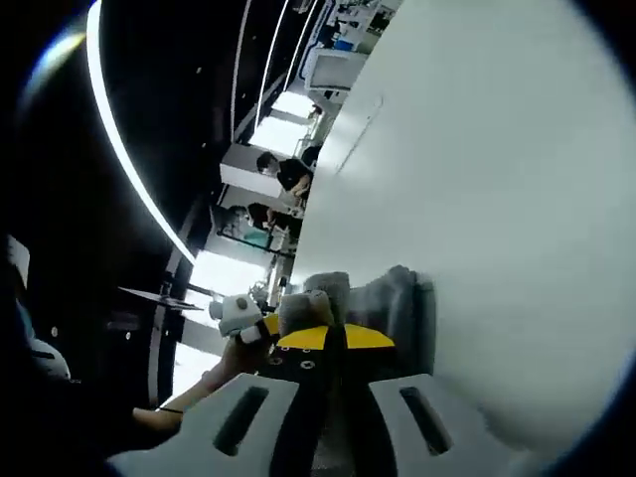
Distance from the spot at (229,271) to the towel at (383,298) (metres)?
I'd say 4.94 m.

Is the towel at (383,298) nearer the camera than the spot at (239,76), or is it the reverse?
The towel at (383,298) is closer.

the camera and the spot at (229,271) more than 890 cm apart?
No

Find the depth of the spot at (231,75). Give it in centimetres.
Roughly 297 cm.

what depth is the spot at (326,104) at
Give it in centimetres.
That's 200 cm.

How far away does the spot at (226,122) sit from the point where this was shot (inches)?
I'd say 149 in.

